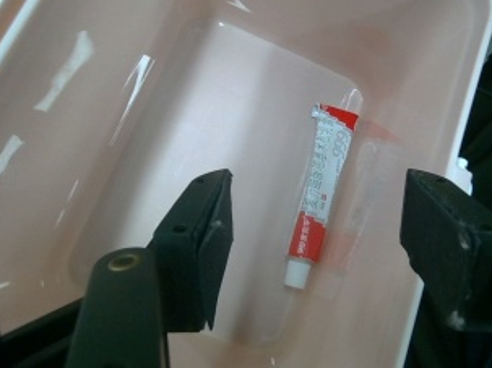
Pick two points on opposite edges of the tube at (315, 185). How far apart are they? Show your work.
Real size ≈ 12.9 cm
Endpoints: (288, 284), (336, 109)
Apparent size = √((336 - 288)² + (284 - 109)²) = 181 px
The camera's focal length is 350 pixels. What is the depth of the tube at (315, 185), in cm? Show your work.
Distance from the camera = focal length · real size / apparent size = 350 · 12.9 / 181 = 24.9 cm
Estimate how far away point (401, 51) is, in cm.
20.4
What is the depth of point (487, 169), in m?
0.33
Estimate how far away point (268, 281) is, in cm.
23.8
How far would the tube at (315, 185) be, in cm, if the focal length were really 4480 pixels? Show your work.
Distance from the camera = focal length · real size / apparent size = 4480 · 12.9 / 181 = 319.3 cm
